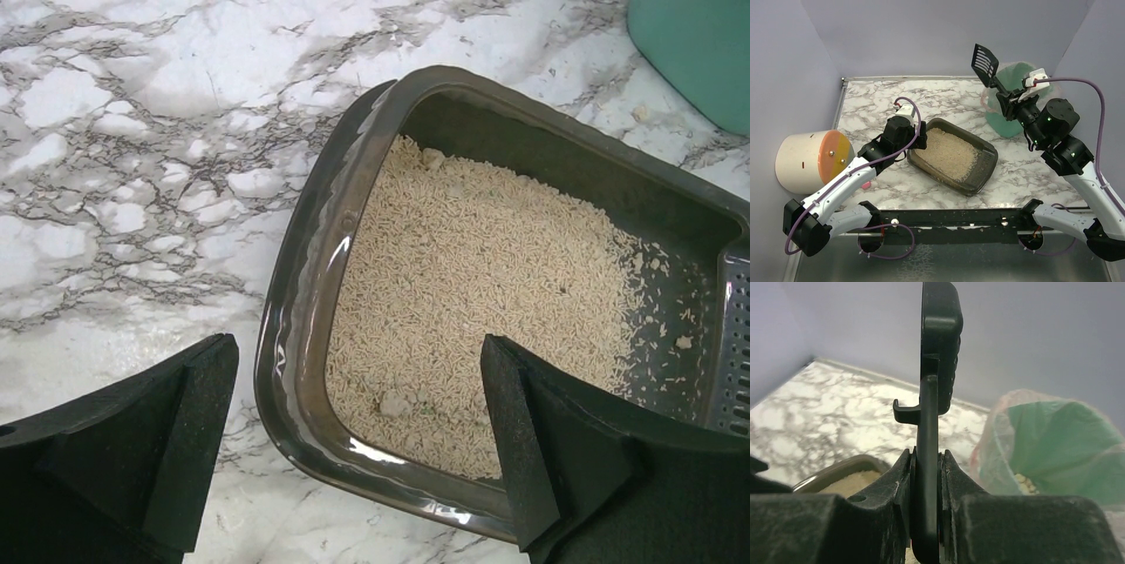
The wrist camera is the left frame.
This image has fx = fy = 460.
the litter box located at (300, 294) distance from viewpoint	225 millimetres.
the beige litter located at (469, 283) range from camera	336 millimetres.
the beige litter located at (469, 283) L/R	Right.
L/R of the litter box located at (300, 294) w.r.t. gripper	Left.
